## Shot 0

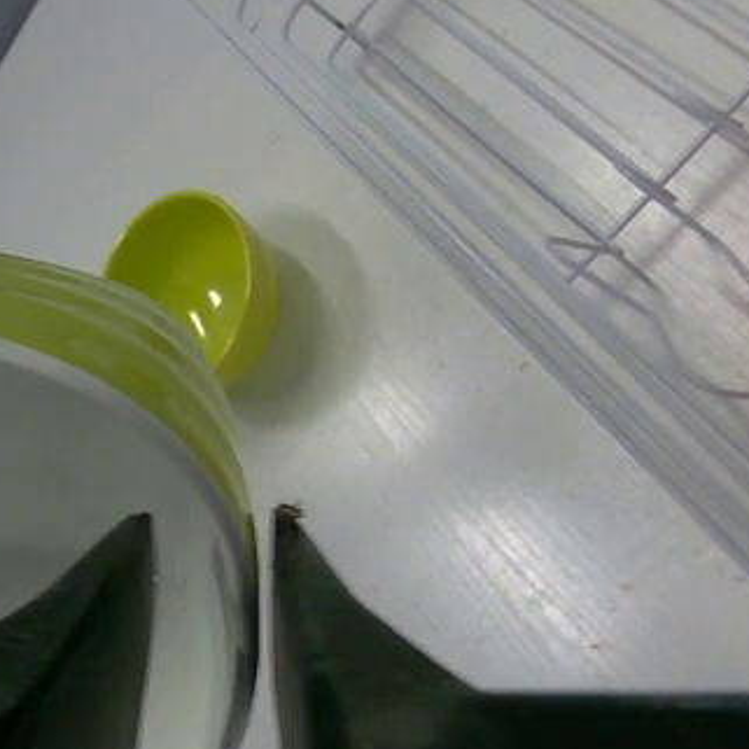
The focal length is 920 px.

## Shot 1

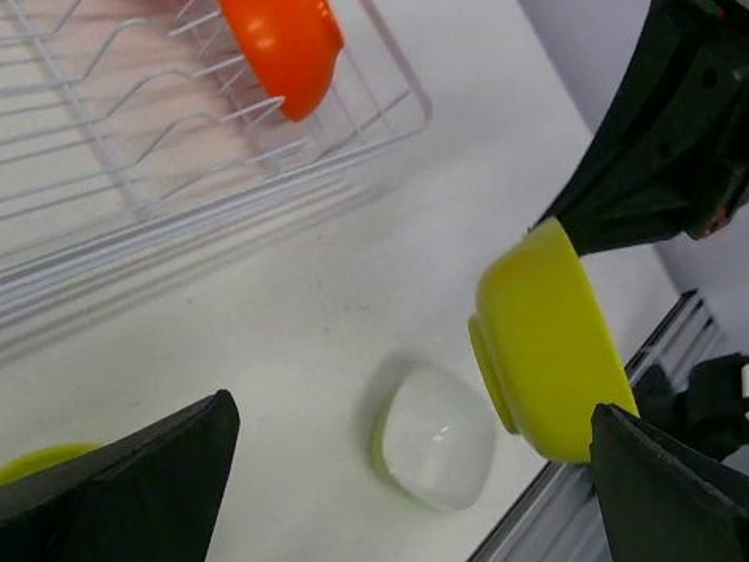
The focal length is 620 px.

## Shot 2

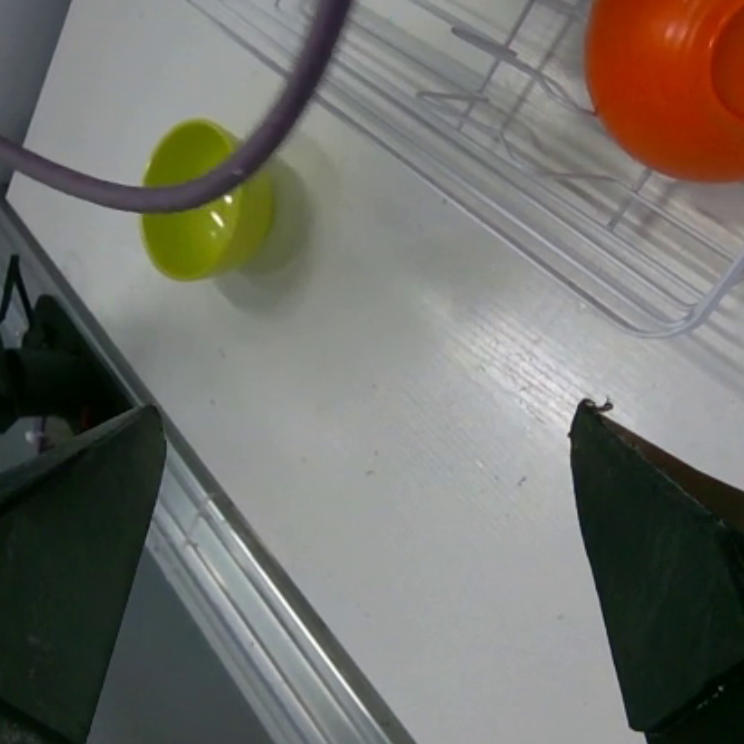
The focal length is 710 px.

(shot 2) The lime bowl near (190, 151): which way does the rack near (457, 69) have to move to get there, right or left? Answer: Left
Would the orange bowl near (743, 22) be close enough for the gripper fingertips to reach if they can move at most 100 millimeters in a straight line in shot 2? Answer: No
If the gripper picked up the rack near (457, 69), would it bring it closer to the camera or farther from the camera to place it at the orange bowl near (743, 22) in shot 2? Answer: Closer
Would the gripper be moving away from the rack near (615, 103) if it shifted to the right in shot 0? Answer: No
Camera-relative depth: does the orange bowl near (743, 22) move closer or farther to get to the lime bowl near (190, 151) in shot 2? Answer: Farther
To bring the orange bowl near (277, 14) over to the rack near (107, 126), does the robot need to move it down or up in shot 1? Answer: Down
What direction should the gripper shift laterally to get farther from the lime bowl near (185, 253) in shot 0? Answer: Right
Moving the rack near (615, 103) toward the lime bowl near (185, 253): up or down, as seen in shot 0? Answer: Down
